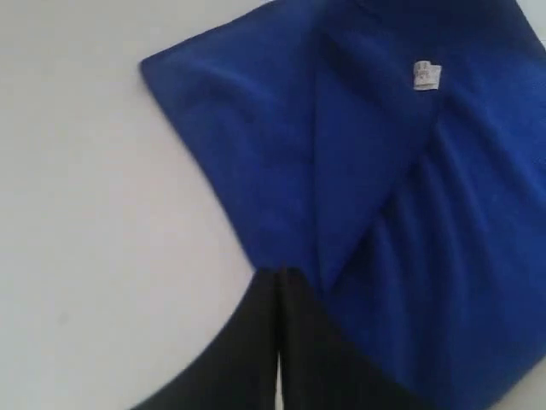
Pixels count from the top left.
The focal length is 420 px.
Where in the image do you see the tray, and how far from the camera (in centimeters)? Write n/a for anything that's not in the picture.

n/a

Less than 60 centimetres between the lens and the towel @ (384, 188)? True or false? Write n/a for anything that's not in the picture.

True

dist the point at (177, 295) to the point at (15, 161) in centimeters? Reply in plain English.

roughly 15.0 centimetres

